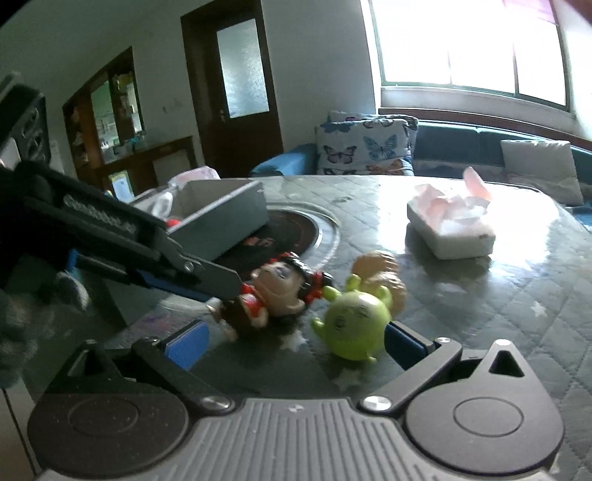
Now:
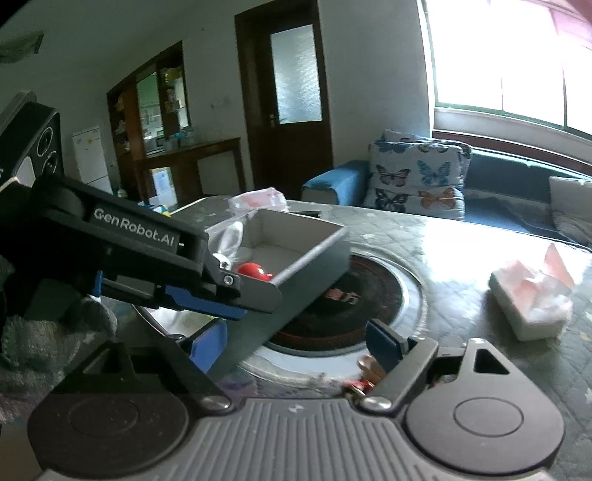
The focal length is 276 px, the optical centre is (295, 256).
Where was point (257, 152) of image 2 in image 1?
[209, 149]
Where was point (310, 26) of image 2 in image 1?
[253, 20]
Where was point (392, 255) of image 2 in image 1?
[313, 206]
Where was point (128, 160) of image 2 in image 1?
[87, 169]
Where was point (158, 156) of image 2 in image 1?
[114, 162]
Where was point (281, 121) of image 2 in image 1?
[231, 115]
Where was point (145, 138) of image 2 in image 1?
[102, 147]
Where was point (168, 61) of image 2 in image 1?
[119, 68]
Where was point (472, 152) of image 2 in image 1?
[419, 124]
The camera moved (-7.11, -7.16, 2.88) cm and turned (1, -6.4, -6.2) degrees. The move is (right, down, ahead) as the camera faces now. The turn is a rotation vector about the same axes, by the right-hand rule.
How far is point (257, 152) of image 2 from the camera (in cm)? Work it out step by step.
In image 1: (209, 149)
Lens distortion: too large to triangulate
Depth: about 247.8 cm
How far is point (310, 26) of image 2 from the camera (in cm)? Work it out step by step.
In image 1: (253, 20)
Lens distortion: too large to triangulate
Depth: about 179.3 cm
